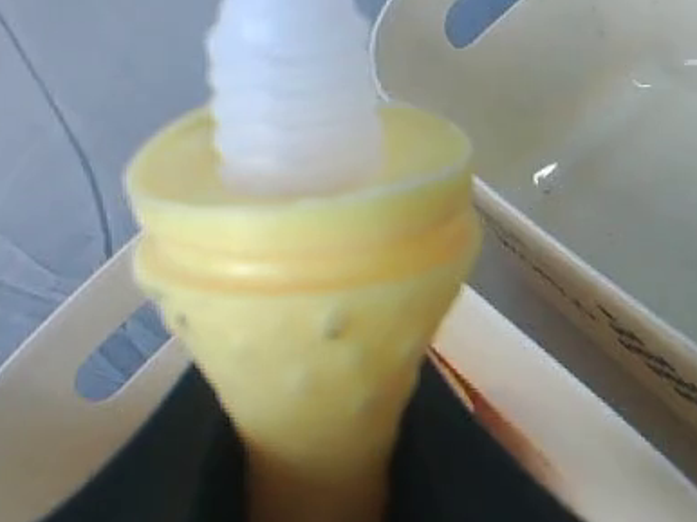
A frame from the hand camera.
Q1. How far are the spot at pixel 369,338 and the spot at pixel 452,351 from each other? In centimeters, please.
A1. 20.2 centimeters

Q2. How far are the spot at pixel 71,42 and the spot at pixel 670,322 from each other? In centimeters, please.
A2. 33.6 centimeters

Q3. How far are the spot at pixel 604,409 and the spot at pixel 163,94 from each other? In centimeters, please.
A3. 36.4 centimeters

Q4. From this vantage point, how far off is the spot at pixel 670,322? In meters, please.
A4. 0.406 meters

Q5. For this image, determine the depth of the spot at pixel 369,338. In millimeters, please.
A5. 85 millimeters

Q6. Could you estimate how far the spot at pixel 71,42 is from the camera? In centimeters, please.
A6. 47.7 centimeters

